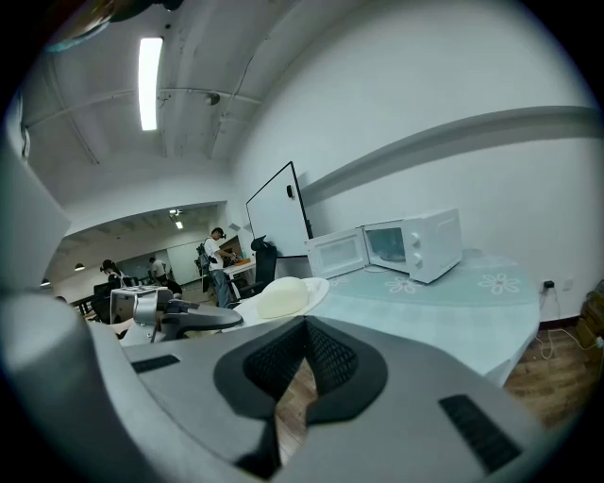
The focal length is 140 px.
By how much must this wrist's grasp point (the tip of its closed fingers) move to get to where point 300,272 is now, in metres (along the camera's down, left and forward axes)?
(0.363, 0.035, 1.860)

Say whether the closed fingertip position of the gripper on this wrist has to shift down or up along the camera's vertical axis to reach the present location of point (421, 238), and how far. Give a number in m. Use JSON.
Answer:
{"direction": "up", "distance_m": 0.068}

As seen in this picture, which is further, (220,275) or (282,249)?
(220,275)

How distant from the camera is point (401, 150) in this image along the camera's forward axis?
2.647ft

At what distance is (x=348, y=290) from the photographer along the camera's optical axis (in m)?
0.623

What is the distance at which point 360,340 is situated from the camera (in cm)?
6.9

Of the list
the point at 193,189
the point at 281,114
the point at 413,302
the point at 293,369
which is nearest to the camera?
the point at 293,369

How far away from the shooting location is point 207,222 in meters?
5.095

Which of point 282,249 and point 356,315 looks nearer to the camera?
point 356,315

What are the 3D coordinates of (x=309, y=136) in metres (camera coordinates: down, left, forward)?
(-1.018, -0.053, 1.183)

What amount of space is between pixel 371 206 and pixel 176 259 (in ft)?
20.588

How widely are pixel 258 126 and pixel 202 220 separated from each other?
469.8 cm

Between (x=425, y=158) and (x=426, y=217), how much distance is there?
27.74 inches

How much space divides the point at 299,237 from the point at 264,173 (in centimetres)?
115.8

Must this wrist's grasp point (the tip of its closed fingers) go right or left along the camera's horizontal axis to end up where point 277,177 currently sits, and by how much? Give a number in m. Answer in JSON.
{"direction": "left", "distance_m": 0.261}

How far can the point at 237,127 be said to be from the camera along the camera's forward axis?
2.024m

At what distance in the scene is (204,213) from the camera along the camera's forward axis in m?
4.803

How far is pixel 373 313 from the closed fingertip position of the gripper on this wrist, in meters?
0.419

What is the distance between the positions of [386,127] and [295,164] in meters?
0.921

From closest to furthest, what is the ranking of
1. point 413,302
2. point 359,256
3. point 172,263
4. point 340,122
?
1. point 413,302
2. point 359,256
3. point 340,122
4. point 172,263

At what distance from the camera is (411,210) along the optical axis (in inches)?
34.42

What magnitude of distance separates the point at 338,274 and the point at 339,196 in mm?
781

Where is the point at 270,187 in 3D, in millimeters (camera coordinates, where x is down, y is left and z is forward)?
(-629, 378, 1542)

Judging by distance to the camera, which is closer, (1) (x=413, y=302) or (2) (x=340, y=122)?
(1) (x=413, y=302)

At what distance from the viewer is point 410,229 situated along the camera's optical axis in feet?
1.516

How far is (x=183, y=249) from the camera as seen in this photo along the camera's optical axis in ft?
14.646

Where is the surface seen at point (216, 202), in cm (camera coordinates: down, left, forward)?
(-84.5, 182.8, 267.6)
